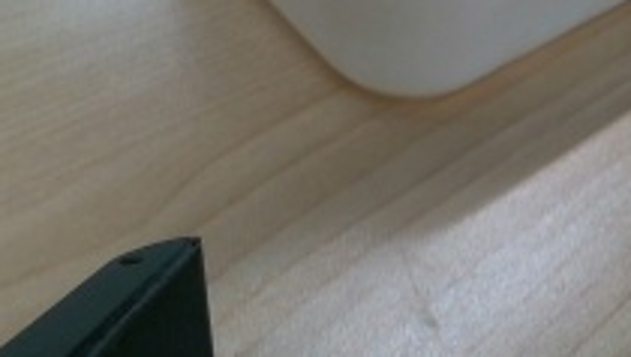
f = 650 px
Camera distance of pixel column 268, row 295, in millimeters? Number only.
123
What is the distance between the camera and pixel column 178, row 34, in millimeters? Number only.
168
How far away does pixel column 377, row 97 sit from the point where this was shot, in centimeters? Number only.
15.1
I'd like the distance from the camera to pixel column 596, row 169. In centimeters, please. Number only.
13.3
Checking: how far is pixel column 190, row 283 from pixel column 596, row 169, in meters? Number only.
0.090
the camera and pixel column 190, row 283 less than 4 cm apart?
no
